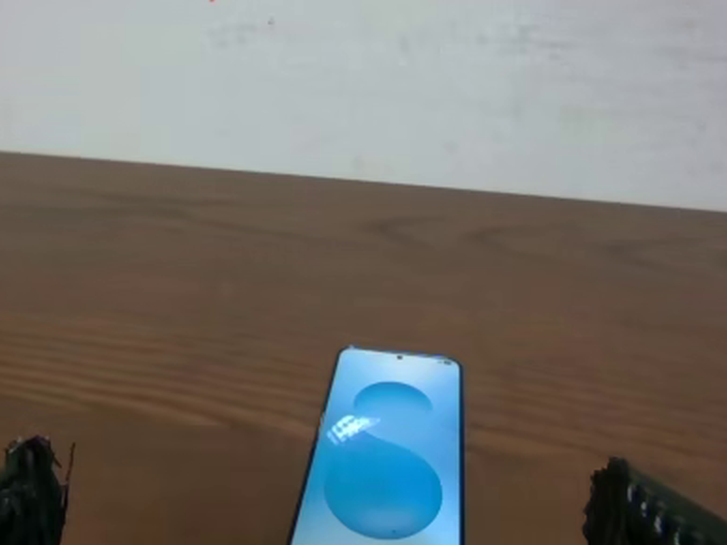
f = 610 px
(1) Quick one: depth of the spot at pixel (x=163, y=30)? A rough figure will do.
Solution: ~55 centimetres
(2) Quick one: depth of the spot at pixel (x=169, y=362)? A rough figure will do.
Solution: ~36 centimetres
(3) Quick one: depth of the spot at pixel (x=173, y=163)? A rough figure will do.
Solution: ~62 centimetres
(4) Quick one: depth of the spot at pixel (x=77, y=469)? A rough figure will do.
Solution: ~29 centimetres
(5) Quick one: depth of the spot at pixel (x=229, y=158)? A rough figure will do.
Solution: ~61 centimetres
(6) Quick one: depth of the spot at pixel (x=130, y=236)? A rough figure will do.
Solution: ~49 centimetres
